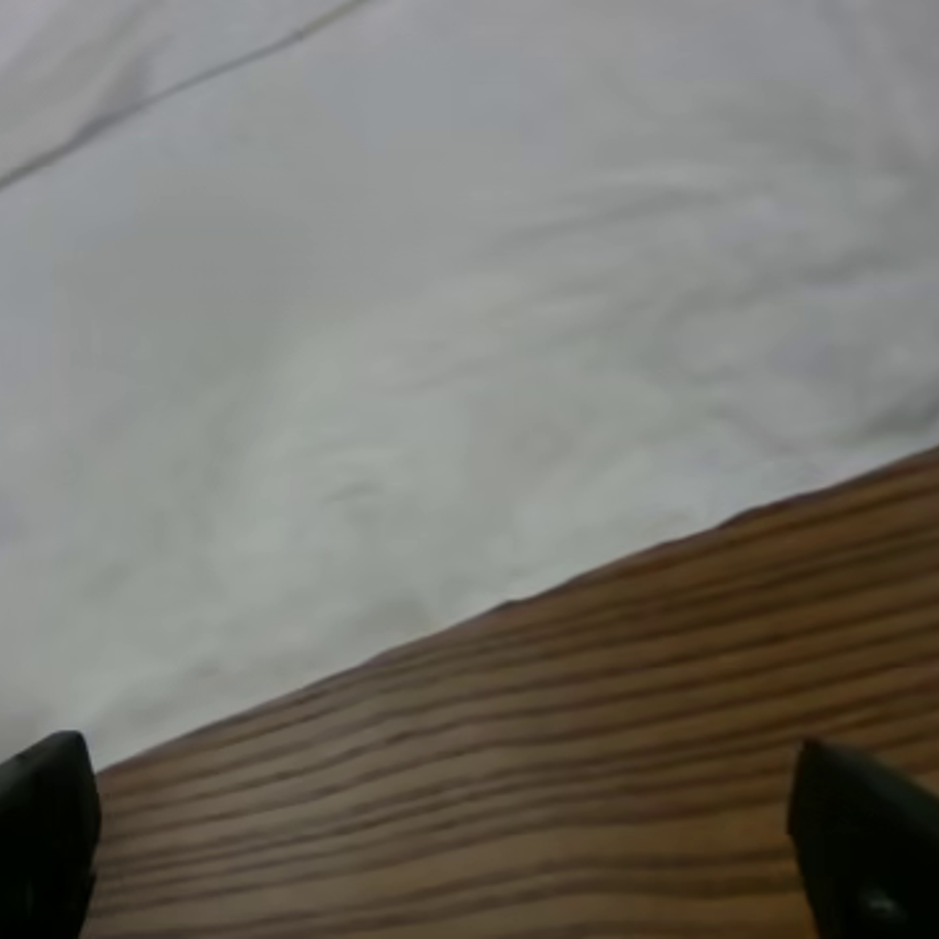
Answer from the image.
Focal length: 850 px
how about the white cloth near (530, 277), up or down from the tool axis in the gripper cam? Answer: Up
For the next grasp on the white cloth near (530, 277), shift left or shift right? Answer: Right
Along the approach direction, how far must the gripper still advance to reach the white cloth near (530, 277)? Answer: 127mm
